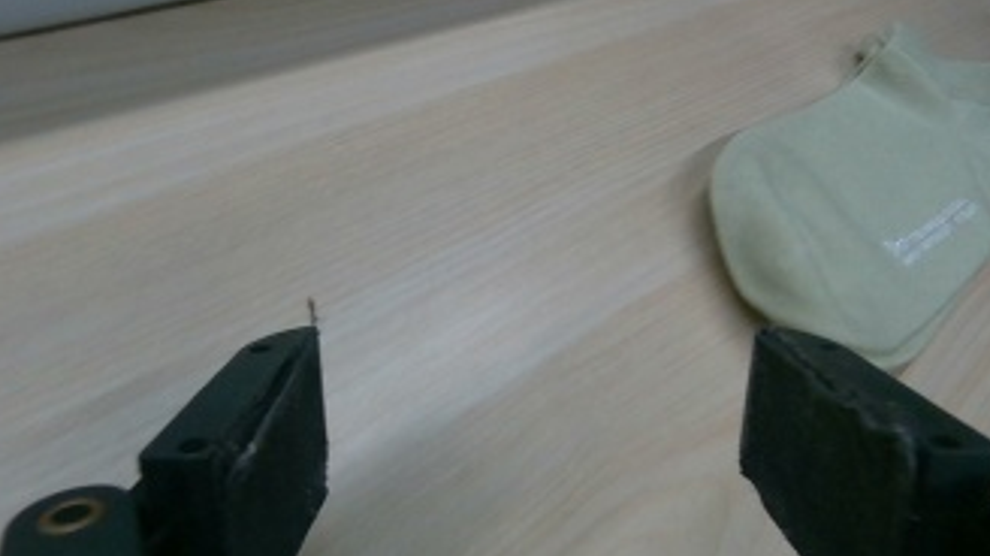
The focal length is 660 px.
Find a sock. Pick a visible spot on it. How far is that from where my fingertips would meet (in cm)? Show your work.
Where the fingertips would meet: pixel (541, 364), depth ≈ 11.4 cm
Sock: pixel (888, 216), depth ≈ 21.7 cm
Forward = object depth - fingertip depth = 21.7 - 11.4 = 10.3 cm
Right of the fingertips ≈ 12.5 cm
Down from the fingertips ≈ -4.2 cm
Straight-line distance = √(forward² + right² + down²) = √(10.3² + 12.5² + (-4.2)²) = 16.7 cm
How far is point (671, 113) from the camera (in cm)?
21.5
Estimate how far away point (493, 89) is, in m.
0.198
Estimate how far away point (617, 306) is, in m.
0.170
